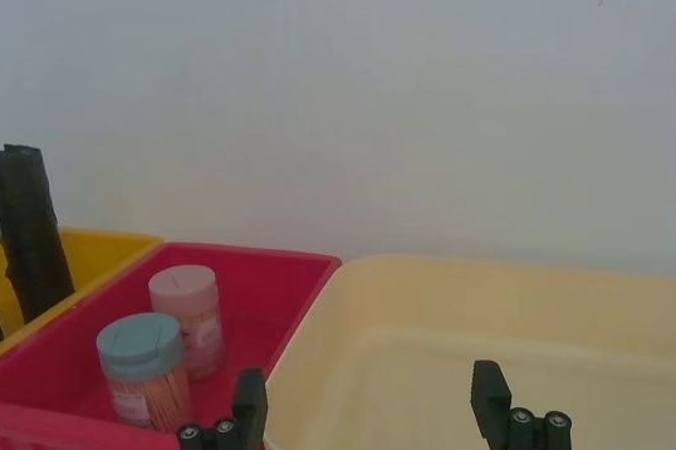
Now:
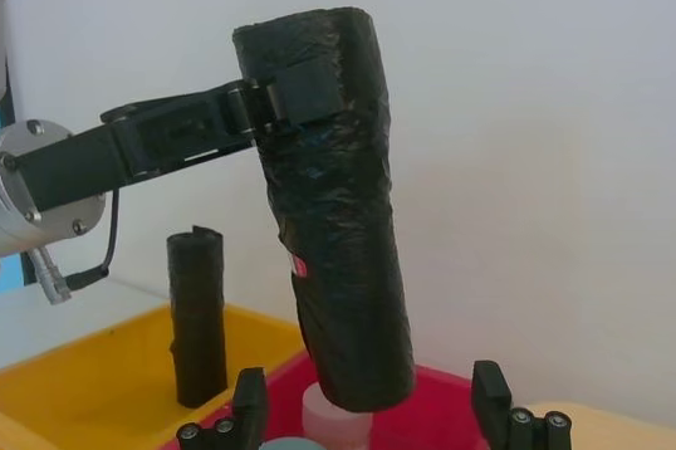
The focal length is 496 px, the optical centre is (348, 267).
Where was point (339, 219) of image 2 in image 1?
moved
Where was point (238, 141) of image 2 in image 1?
moved
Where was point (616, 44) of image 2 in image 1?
out of view
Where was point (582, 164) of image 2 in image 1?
[376, 47]
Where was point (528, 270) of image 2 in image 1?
[346, 152]
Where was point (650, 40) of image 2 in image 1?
out of view
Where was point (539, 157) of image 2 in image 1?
[340, 44]
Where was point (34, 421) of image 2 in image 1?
out of view
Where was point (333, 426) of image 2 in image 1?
[181, 303]
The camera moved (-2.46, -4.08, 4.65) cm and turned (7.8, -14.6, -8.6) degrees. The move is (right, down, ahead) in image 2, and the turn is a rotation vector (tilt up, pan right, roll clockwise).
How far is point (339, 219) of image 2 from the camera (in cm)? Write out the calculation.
Match in image 1: it moved, so can't triangulate
Estimated depth ≈ 17.5 cm
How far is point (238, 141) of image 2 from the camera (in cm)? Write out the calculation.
Match in image 1: it moved, so can't triangulate
Estimated depth ≈ 16.3 cm
